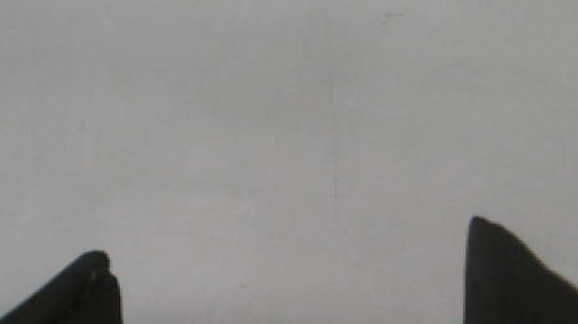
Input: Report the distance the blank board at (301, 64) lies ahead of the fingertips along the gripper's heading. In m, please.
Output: approx. 0.200 m
